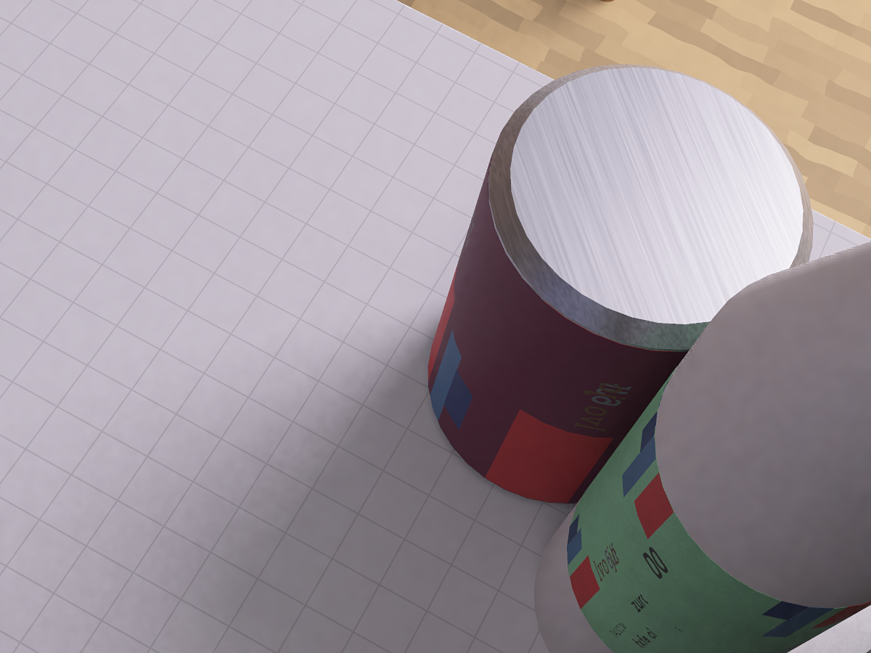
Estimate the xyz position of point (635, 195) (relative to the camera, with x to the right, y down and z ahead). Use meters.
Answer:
(0.044, -0.029, 0.282)

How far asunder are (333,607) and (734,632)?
12.0 cm

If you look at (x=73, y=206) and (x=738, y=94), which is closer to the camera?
(x=73, y=206)

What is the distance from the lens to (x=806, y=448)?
20.9cm

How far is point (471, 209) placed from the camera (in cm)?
40.5

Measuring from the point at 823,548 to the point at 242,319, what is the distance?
0.205 meters

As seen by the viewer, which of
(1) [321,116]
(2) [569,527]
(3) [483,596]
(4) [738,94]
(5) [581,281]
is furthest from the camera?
(4) [738,94]

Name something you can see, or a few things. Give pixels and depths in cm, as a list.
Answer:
- can (602, 266): 27.3 cm

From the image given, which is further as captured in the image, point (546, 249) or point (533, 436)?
point (533, 436)

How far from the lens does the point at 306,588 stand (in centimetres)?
34.5

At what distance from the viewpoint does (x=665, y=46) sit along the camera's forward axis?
49.27 inches

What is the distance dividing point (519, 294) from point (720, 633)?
8.2cm

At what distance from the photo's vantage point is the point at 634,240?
277 mm

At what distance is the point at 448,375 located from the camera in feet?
1.128

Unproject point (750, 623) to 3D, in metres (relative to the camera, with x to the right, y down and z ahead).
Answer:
(0.062, 0.059, 0.255)

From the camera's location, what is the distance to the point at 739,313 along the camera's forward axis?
22.9 cm

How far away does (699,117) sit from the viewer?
0.964ft

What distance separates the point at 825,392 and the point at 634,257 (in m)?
0.078
